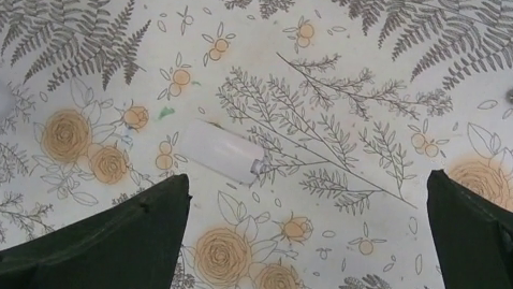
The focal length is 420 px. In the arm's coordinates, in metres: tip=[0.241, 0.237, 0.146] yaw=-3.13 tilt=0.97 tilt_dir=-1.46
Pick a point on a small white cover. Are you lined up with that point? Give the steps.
Small white cover: pixel (222, 152)
Where the gripper would land if lowered straight down: (340, 176)
Offset right in the image: about -0.079 m
Offset up in the image: about 0.016 m
Image right, in the arm's axes = (cos(yaw), sin(yaw)) = (cos(-3.13), sin(-3.13)) = (-1.000, -0.012)
Image up, in the arm's axes = (-sin(yaw), cos(yaw)) = (0.012, -1.000)
Move = offset right * image right + offset up * image up = -0.079 * (-1.000, -0.012) + 0.016 * (0.012, -1.000) = (0.079, -0.015) m
New position = tip + move = (0.241, 0.237) + (0.079, -0.015) = (0.320, 0.222) m
Length of the move = sqrt(0.079^2 + (-0.015)^2) = 0.080 m
Lined up (within 0.02 m)? 0.080 >= 0.02, so no
